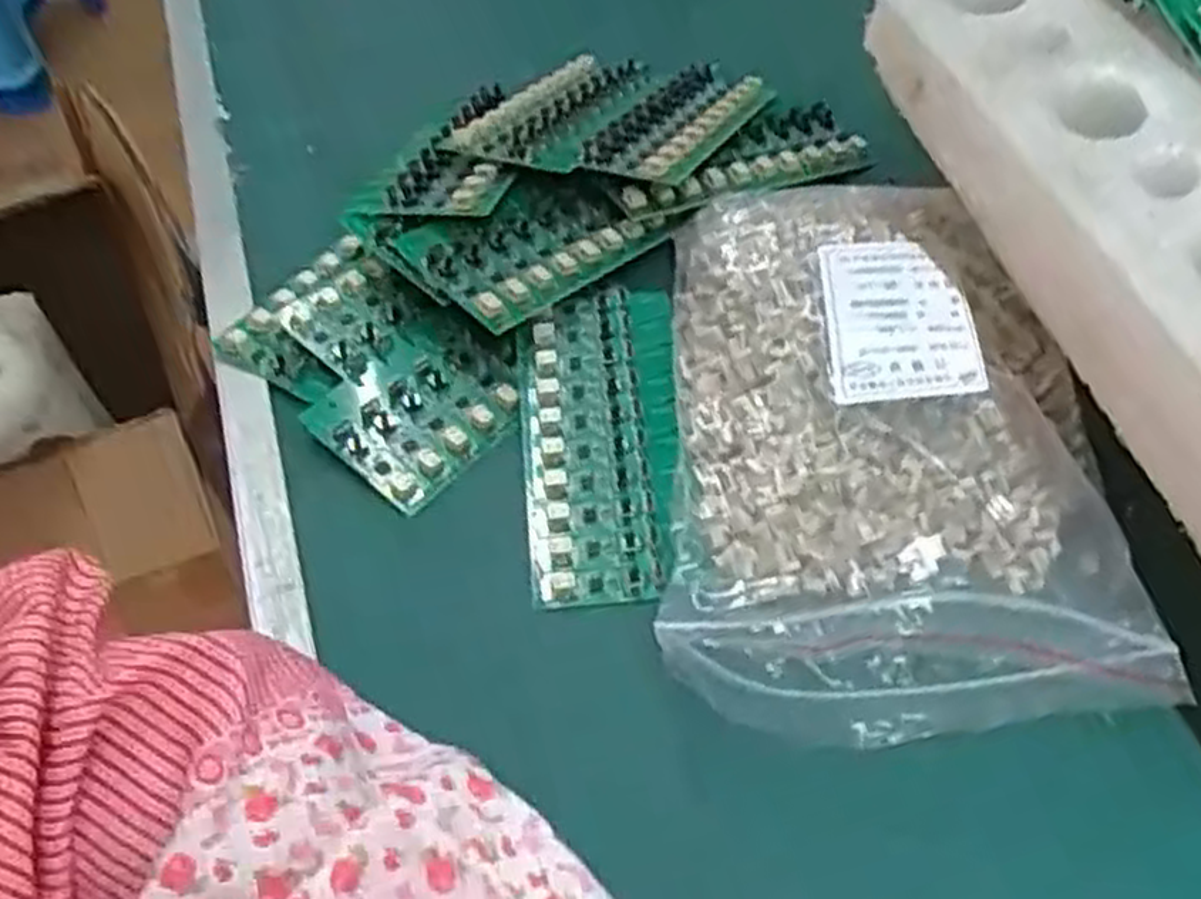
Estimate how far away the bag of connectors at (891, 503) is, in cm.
40.0
